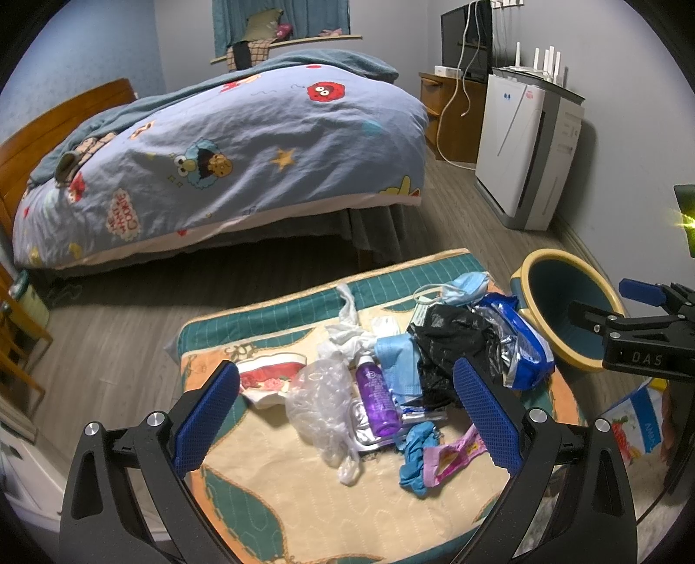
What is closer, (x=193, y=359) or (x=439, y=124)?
(x=193, y=359)

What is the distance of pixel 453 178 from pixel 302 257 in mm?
862

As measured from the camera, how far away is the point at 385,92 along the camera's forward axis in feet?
1.405

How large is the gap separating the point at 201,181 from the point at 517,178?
977mm

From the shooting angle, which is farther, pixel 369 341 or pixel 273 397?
pixel 369 341

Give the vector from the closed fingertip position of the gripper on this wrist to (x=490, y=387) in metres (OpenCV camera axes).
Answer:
(0.051, 0.001, -0.050)

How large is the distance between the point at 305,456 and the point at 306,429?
44 mm

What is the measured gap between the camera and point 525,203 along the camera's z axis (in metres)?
0.798

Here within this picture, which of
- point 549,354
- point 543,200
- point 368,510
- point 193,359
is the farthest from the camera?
point 543,200

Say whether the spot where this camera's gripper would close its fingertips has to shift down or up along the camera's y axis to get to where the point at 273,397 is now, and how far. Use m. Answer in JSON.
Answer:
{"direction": "down", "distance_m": 0.086}

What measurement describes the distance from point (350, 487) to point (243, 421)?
0.151 m

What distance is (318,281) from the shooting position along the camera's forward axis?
74.8 cm

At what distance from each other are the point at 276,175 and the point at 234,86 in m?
0.328

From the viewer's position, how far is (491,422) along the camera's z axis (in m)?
0.072

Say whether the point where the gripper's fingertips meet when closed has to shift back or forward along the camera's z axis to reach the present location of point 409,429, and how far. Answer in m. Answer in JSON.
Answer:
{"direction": "forward", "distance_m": 0.122}

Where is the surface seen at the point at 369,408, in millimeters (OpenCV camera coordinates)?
(23, 130, 265)

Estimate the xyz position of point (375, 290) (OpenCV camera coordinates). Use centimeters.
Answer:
(4.2, 0.6, 40.9)

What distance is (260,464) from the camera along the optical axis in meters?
0.244

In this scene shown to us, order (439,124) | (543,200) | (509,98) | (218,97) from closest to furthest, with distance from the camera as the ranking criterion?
1. (218,97)
2. (509,98)
3. (543,200)
4. (439,124)

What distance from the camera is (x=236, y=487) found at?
0.726ft

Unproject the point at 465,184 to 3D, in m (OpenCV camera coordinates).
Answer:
(0.565, -0.494, 1.132)

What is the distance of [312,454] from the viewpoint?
25.6 centimetres

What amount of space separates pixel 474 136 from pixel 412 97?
0.996m

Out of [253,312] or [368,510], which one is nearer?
[368,510]

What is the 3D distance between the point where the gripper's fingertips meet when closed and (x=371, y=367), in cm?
18.2

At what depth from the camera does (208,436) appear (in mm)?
74

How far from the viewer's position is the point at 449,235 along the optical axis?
0.862m
